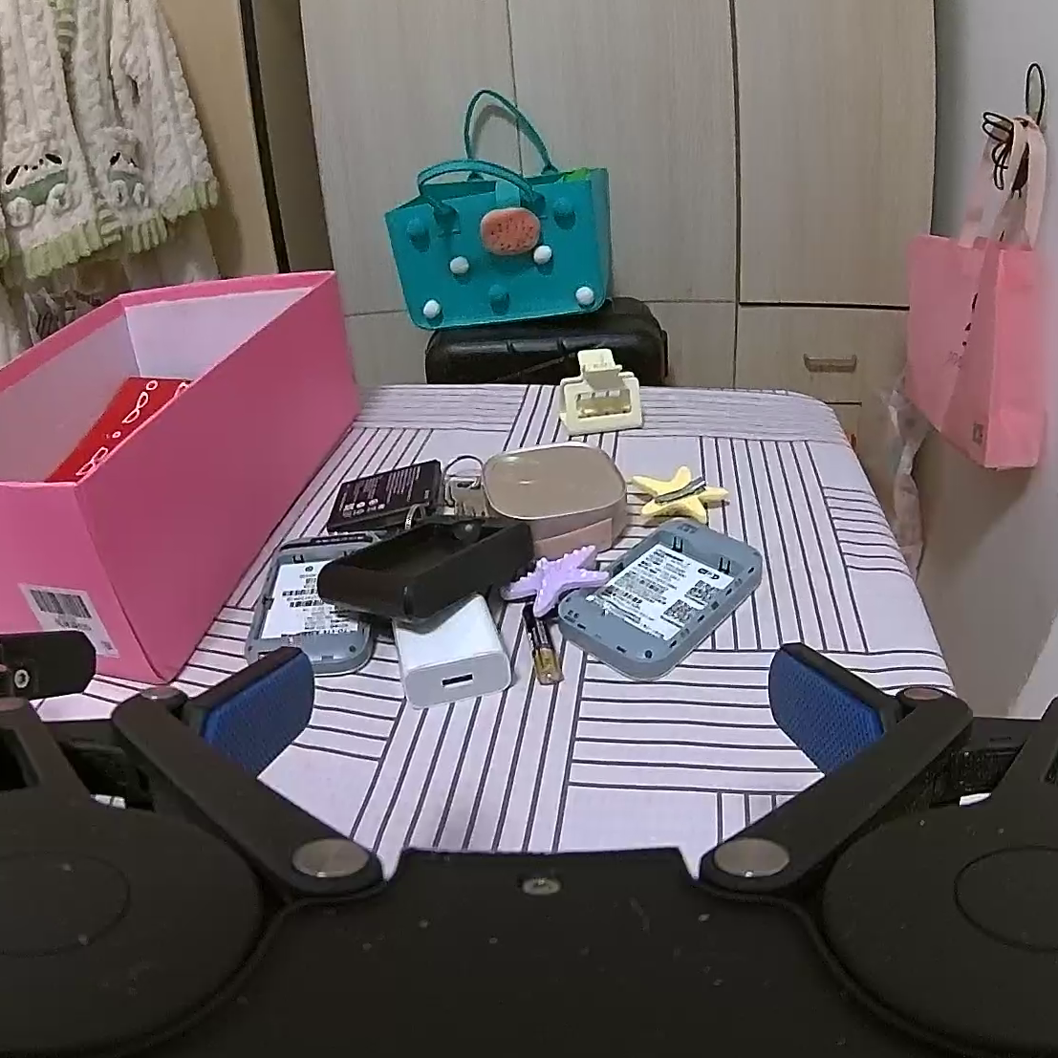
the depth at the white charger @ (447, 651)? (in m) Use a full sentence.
The white charger @ (447, 651) appears at a camera distance of 0.277 m.
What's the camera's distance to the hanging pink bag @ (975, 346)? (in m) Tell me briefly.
The depth of the hanging pink bag @ (975, 346) is 0.753 m.
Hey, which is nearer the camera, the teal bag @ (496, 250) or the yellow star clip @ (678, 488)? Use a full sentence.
For the teal bag @ (496, 250) versus the yellow star clip @ (678, 488), closer to the camera is the yellow star clip.
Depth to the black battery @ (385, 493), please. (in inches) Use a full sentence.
Relative to the camera, the black battery @ (385, 493) sits at a depth of 15.7 in.
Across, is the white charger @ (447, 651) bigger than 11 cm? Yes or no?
No
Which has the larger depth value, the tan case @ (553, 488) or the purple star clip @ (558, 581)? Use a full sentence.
Of the tan case @ (553, 488) and the purple star clip @ (558, 581), the one farther from the camera is the tan case.
